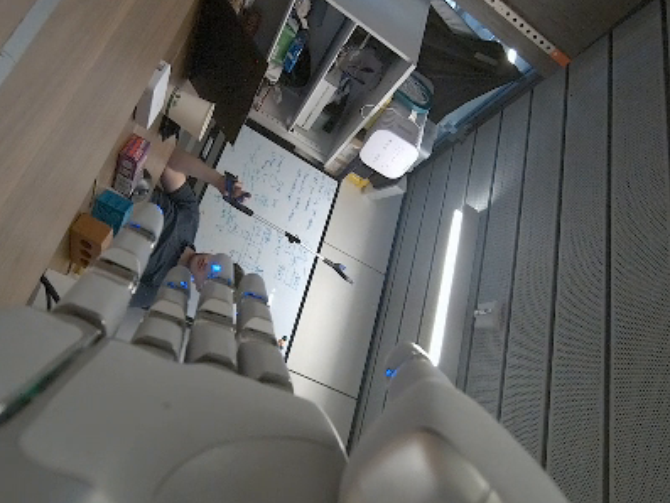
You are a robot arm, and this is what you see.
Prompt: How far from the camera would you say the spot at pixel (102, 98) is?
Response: The spot at pixel (102, 98) has a depth from the camera of 38.4 centimetres.

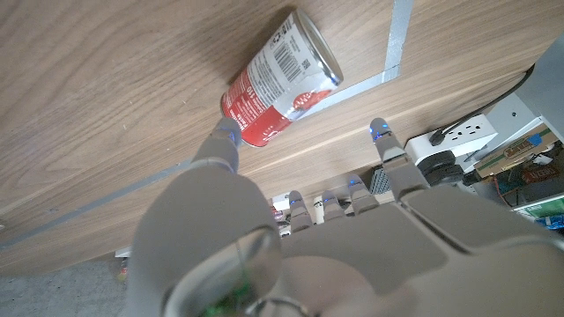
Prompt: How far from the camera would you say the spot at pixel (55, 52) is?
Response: The spot at pixel (55, 52) has a depth from the camera of 15.7 centimetres.

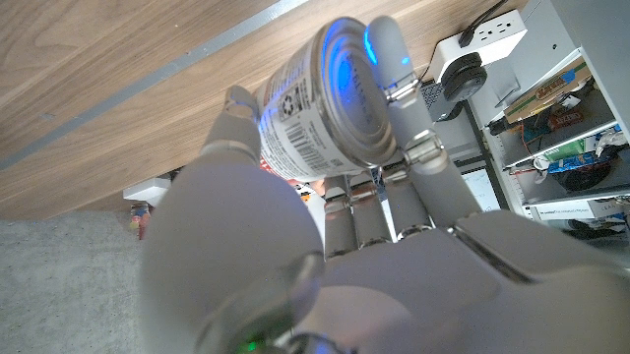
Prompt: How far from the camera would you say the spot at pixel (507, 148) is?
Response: The spot at pixel (507, 148) has a depth from the camera of 180.1 centimetres.

